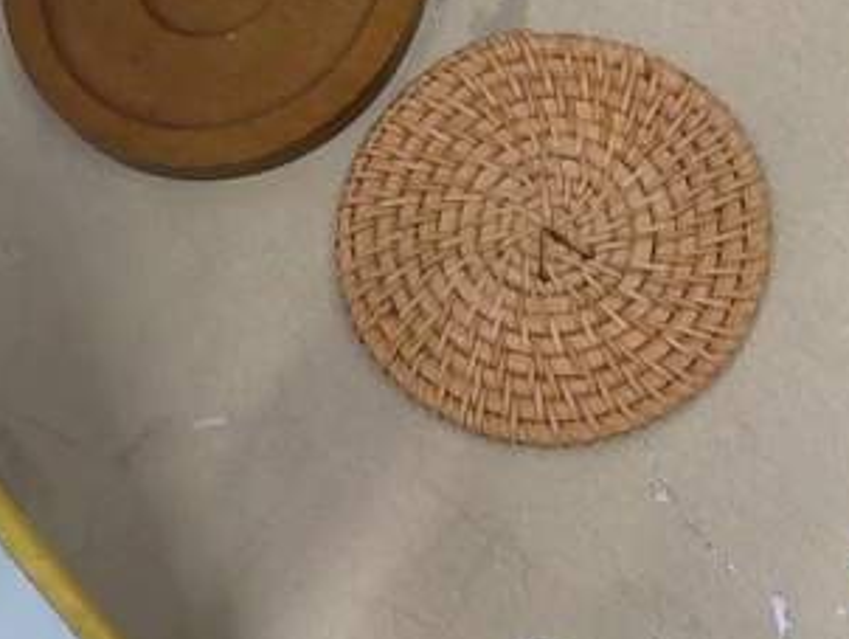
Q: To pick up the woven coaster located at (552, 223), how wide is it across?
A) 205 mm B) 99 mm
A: B
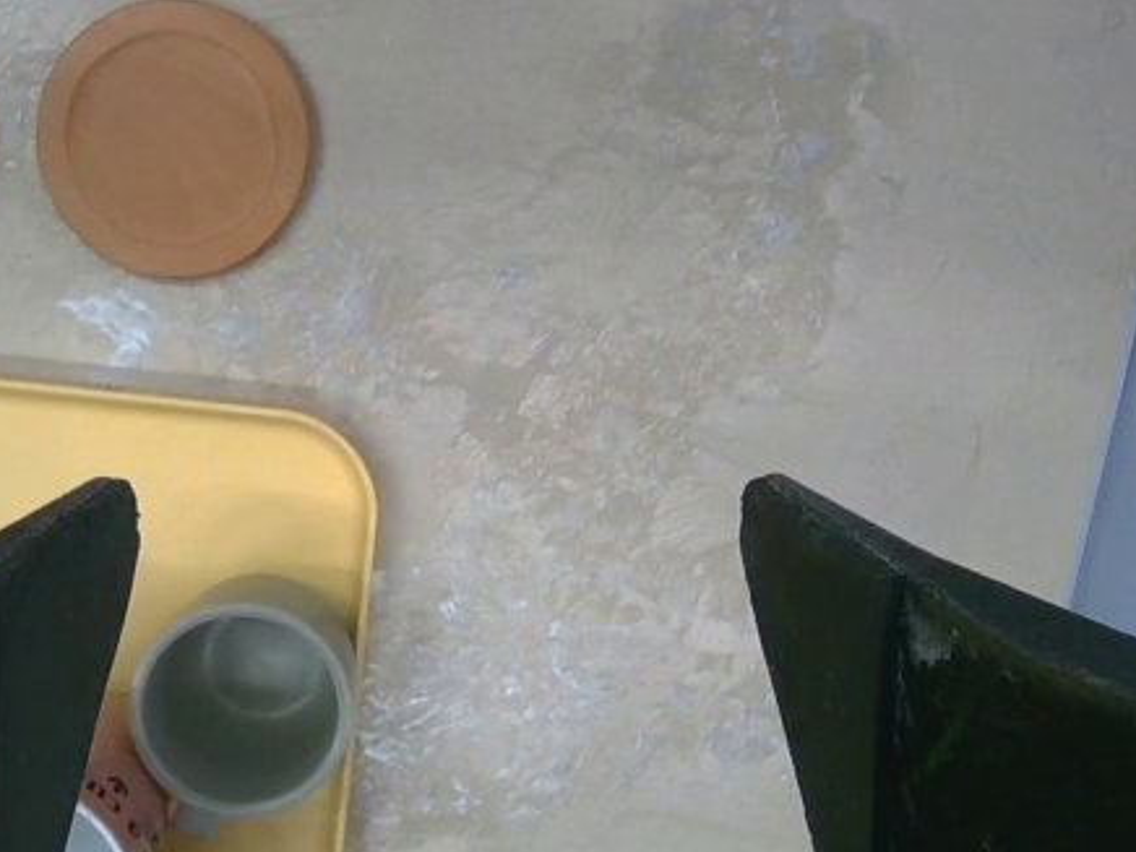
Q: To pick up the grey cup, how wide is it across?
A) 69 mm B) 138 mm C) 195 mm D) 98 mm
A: A
